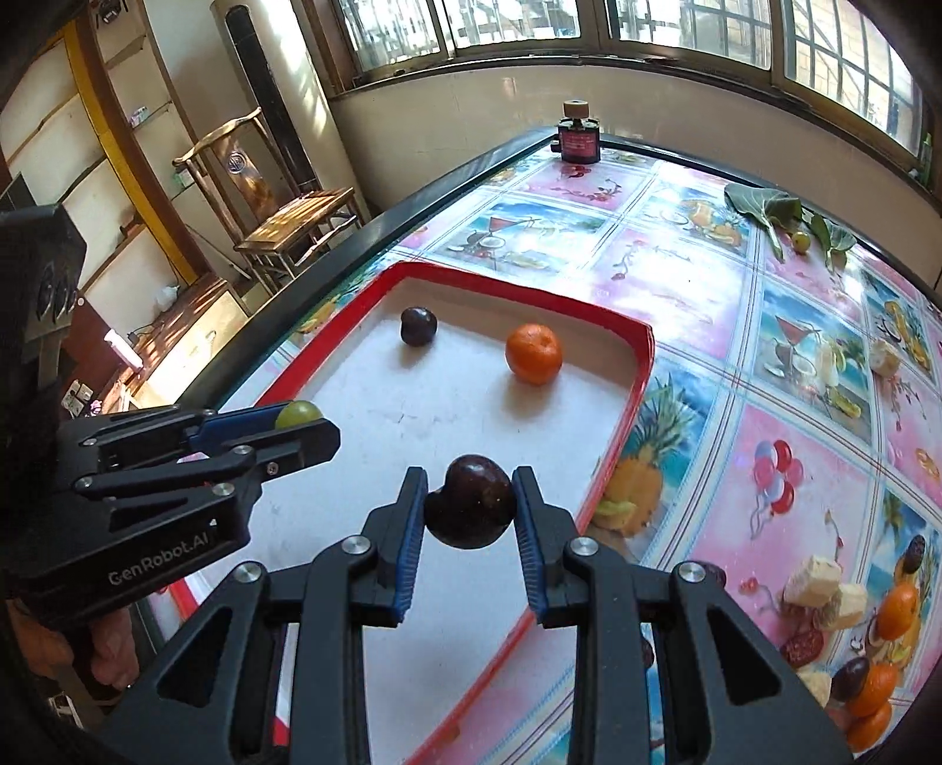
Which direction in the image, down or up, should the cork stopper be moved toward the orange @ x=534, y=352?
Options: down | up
down
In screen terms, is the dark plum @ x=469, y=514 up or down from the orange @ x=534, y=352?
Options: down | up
down
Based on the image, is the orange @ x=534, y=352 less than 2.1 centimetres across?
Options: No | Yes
No
